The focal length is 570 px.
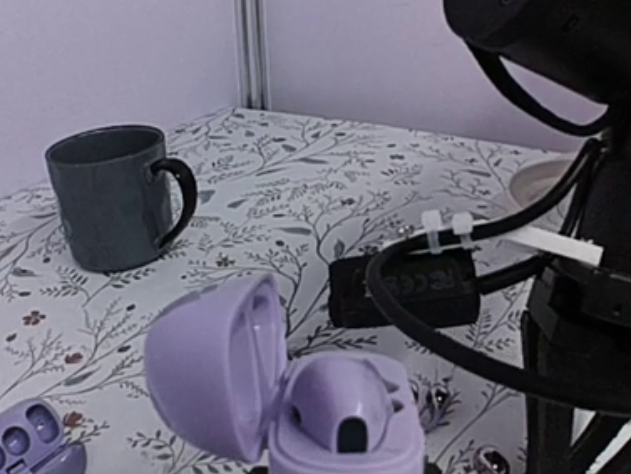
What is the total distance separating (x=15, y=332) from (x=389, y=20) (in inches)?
22.56

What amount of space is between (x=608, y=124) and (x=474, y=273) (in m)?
0.073

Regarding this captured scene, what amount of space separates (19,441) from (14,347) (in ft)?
0.363

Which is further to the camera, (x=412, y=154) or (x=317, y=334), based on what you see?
(x=412, y=154)

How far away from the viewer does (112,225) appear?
0.381m

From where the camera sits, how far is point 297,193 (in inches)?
20.47

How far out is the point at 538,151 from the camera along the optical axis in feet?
1.985

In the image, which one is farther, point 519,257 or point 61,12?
point 61,12

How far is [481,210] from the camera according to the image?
473mm

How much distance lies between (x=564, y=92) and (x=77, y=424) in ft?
1.970

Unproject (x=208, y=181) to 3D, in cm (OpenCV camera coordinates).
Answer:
(-10.6, -5.4, 55.5)

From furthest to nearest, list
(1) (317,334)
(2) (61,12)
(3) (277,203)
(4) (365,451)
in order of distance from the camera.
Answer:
(2) (61,12) → (3) (277,203) → (1) (317,334) → (4) (365,451)

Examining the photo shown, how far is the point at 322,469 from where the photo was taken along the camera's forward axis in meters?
0.062

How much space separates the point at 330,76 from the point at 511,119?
0.854 ft

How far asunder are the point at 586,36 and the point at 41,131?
1.875 ft

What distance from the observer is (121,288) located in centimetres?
38.3

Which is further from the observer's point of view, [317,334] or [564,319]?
[317,334]

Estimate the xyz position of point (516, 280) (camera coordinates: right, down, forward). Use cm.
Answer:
(7.2, 1.6, 19.7)

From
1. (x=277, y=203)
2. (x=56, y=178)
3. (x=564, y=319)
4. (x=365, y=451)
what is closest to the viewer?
(x=365, y=451)

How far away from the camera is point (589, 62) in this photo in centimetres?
14.4

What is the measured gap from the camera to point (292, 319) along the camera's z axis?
13.67 inches

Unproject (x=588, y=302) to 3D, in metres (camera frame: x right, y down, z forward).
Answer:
(0.077, 0.019, 0.149)

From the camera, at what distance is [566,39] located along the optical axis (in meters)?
0.138
